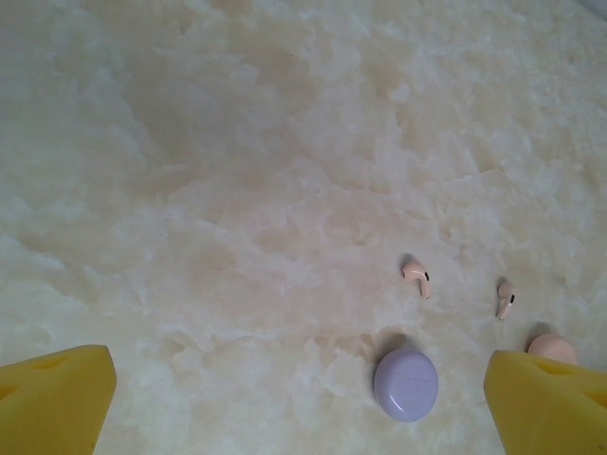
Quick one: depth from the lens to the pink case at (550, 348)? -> Maybe 0.318 m.
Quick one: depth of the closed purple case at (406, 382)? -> Maybe 0.254 m.
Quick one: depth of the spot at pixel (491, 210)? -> Maybe 0.339 m.
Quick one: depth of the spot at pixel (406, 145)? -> Maybe 0.308 m.
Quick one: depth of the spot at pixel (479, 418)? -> Maybe 0.301 m.
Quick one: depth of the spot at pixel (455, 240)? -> Maybe 0.316 m.
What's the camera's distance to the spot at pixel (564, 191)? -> I'd say 0.386 m.
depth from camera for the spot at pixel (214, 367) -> Roughly 0.226 m from the viewpoint.
